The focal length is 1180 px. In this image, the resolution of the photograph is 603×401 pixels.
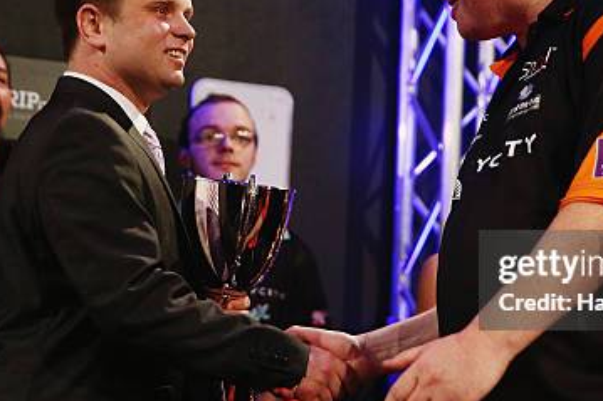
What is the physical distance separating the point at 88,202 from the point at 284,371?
557 millimetres

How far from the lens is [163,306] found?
246 centimetres

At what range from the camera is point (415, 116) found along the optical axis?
17.4 feet

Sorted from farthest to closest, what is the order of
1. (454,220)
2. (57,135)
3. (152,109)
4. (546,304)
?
1. (152,109)
2. (57,135)
3. (454,220)
4. (546,304)

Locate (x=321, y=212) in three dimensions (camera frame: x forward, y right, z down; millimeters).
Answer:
(5406, 93, 54)

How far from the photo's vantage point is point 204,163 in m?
4.69

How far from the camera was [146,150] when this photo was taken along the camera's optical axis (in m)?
2.71

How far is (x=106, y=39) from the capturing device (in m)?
2.91

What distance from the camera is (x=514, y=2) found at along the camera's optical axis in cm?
220

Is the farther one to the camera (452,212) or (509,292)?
(452,212)

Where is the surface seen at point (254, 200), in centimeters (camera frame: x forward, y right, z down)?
(274, -11, 0)

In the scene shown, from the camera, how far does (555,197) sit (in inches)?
74.9

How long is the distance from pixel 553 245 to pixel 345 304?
3.73m

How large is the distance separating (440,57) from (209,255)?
316cm

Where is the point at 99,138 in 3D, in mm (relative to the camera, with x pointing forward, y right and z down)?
(2528, -425, -132)

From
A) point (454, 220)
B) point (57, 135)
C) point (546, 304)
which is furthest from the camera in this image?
point (57, 135)

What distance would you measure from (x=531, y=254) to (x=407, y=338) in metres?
0.97

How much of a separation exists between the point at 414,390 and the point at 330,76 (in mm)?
3881

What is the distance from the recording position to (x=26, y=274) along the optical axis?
2592mm

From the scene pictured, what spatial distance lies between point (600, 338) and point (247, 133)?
9.82 ft

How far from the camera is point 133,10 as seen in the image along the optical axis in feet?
9.61

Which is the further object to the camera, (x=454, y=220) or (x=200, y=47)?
(x=200, y=47)

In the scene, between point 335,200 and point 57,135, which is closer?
point 57,135
